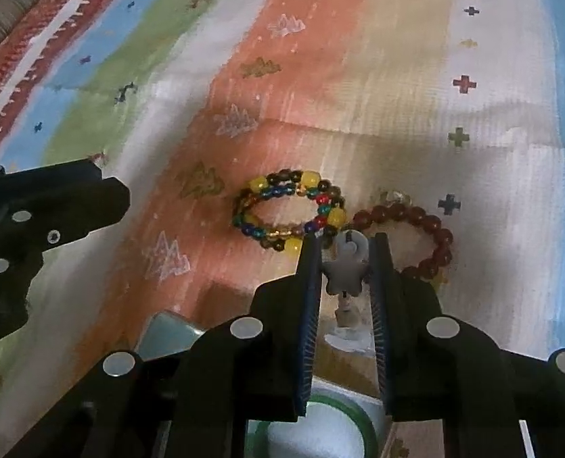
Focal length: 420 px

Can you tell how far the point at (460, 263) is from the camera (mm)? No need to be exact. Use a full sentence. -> From where the picture was taken, the point at (460, 263) is about 257mm away.
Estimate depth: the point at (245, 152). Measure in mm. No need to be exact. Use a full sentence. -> Looking through the camera, the point at (245, 152) is about 340mm away.
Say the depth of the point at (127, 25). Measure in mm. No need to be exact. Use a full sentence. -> From the viewpoint of this photo, the point at (127, 25) is 486mm away.
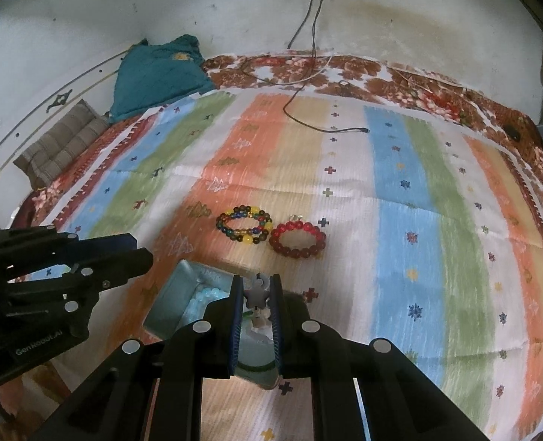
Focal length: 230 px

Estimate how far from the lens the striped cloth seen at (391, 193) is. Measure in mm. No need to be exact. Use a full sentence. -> Measured from the camera, the striped cloth seen at (391, 193) is 355mm away.
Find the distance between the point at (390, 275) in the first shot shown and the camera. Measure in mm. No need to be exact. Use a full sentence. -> The depth of the point at (390, 275) in the first shot shown is 100mm.
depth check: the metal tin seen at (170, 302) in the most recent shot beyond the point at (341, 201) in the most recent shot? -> no
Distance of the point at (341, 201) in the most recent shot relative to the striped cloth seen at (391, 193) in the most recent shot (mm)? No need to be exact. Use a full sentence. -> The estimated distance from the point at (341, 201) in the most recent shot to the striped cloth seen at (391, 193) in the most recent shot is 98mm.
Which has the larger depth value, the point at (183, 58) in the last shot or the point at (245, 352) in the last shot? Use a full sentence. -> From the camera's viewpoint, the farther of the point at (183, 58) in the last shot and the point at (245, 352) in the last shot is the point at (183, 58) in the last shot.
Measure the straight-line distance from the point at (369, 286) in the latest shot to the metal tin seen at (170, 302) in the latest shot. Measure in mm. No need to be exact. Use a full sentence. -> A string stretched from the point at (369, 286) in the latest shot to the metal tin seen at (170, 302) in the latest shot would measure 236mm.
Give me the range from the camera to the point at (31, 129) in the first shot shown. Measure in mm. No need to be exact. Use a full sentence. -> Seen from the camera, the point at (31, 129) in the first shot shown lies at a depth of 440mm.
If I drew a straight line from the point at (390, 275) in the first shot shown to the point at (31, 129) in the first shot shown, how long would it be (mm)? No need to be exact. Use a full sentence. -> The point at (31, 129) in the first shot shown lies at a distance from the point at (390, 275) in the first shot shown of about 497mm.
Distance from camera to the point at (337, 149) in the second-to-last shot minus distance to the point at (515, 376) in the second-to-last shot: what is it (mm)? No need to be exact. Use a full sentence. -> The offset in depth of the point at (337, 149) in the second-to-last shot relative to the point at (515, 376) in the second-to-last shot is 252mm.
